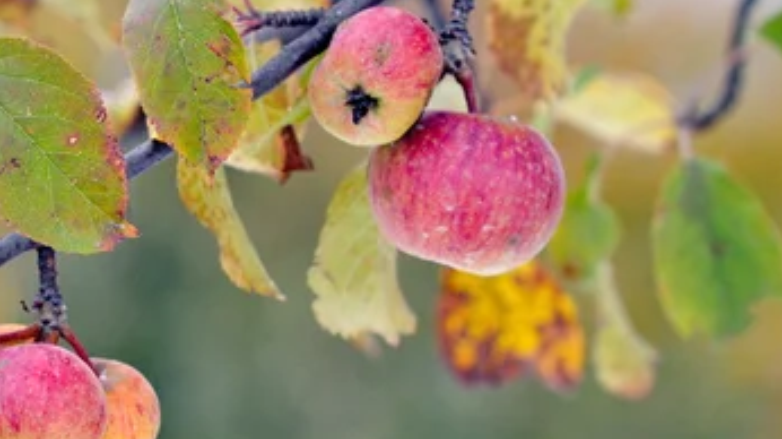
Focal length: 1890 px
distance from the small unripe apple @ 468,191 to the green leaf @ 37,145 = 102 mm
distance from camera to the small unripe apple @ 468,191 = 445 mm
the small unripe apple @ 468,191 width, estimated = 47 mm
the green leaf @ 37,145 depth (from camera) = 429 mm
